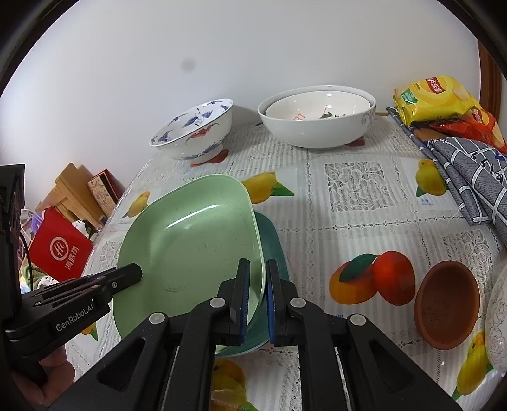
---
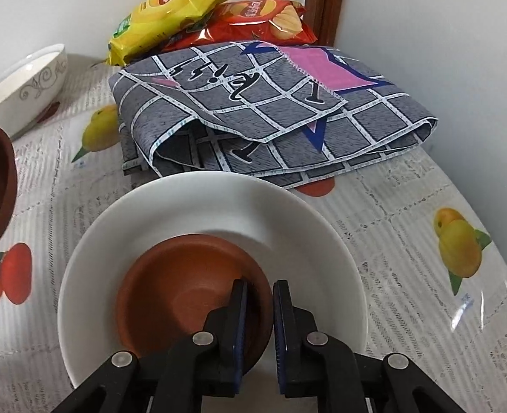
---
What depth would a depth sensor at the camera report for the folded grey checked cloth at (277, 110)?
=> Approx. 20.0cm.
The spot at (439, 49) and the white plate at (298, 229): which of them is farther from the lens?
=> The spot at (439, 49).
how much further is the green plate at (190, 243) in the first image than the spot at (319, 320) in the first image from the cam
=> Approx. 10.1cm.
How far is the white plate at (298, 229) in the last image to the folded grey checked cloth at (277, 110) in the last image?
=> Approx. 12.3cm.
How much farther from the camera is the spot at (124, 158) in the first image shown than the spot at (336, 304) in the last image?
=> 43.6cm.
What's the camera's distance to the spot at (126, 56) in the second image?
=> Approx. 27.8cm.
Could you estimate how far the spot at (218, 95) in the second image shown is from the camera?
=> Approx. 20.5cm.
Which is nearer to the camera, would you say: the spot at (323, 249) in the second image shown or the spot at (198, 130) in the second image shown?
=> The spot at (323, 249) in the second image shown.
